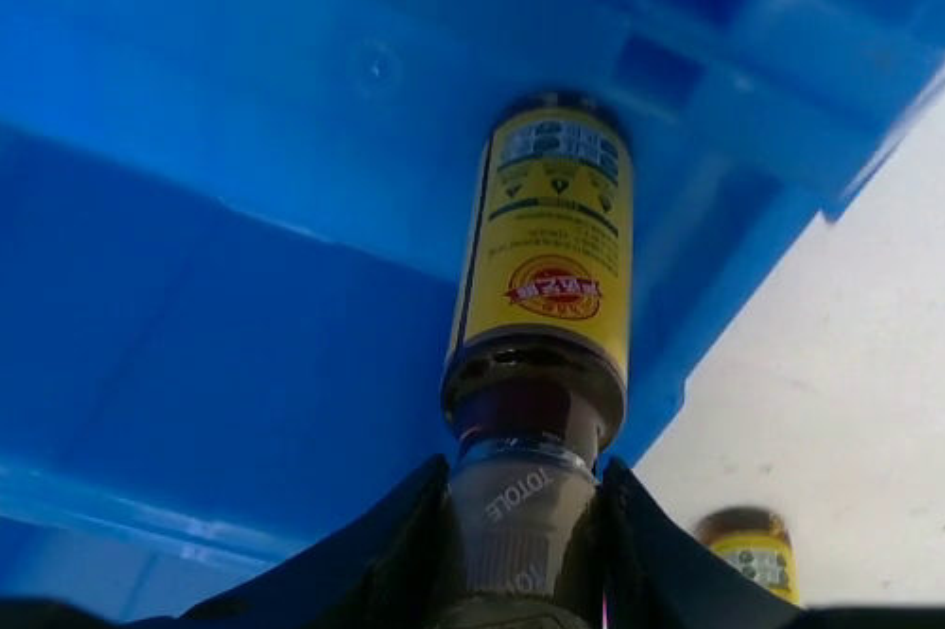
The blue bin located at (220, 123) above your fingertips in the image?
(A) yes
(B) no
A
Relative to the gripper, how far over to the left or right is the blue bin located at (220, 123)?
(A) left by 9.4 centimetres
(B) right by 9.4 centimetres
A
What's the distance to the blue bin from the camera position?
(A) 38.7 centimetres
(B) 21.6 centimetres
B
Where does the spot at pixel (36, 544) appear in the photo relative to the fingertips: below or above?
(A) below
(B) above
A
